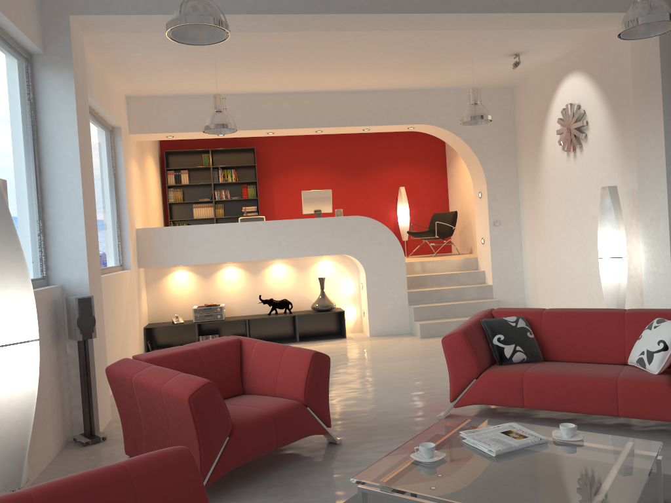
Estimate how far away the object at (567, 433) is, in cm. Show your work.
Opposite edges: (551, 434), (582, 435)
True size ≈ 16.3 cm
Size in pixels = √((582 − 551)² + (435 − 434)²) = 31 px
Focal length ≈ 580 px
Distance from the camera = focal length × true size ÷ size in pixels = 580 × 16.3 ÷ 31 = 305.0 cm
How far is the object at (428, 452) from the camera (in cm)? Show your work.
Opposite edges: (410, 454), (446, 454)
True size ≈ 17.9 cm
Size in pixels = 446 − 410 = 36 px
Distance from the camera = focal length × true size ÷ size in pixels = 580 × 17.9 ÷ 36 = 288.4 cm
